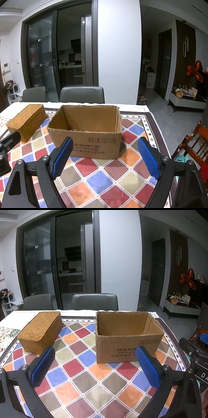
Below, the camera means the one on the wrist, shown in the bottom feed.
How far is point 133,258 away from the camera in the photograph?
1186 mm

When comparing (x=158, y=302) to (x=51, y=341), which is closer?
(x=51, y=341)

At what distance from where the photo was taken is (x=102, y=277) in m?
1.34

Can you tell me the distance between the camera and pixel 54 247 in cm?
114.7

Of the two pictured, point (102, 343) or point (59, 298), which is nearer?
point (102, 343)

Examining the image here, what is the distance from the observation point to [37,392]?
198 mm

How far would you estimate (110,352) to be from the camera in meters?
0.31

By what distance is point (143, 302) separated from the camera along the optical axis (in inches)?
113.06

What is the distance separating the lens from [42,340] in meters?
0.33

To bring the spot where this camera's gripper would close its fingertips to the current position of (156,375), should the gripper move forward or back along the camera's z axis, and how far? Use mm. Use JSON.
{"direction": "back", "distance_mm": 66}

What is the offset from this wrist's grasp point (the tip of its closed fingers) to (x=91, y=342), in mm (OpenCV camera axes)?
(-48, 94, 321)

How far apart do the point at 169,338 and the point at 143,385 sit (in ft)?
1.12

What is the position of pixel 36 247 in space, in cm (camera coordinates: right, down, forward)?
(-113.0, -119.5, 111.2)

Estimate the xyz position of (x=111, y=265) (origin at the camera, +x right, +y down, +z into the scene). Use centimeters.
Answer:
(10.7, -67.3, 125.4)

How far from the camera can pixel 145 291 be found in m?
3.38

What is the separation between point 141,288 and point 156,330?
11.058 feet

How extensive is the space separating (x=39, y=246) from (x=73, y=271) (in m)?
2.23

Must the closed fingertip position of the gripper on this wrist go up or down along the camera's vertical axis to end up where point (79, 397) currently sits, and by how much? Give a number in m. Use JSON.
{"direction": "down", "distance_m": 0.221}

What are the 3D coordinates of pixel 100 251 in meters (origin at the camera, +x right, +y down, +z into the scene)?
(-0.035, -0.852, 1.157)

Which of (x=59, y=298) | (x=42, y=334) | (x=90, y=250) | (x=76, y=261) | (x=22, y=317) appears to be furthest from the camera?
(x=76, y=261)

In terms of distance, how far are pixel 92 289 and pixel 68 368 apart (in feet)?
4.54

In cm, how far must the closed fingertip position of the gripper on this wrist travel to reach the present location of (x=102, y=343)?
16.2

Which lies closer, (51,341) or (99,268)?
(51,341)

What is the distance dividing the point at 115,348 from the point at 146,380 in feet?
0.58

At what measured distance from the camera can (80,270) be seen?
3285mm

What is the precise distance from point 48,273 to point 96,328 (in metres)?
1.60

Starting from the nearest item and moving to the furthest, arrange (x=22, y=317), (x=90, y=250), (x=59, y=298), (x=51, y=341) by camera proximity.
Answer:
1. (x=51, y=341)
2. (x=22, y=317)
3. (x=90, y=250)
4. (x=59, y=298)
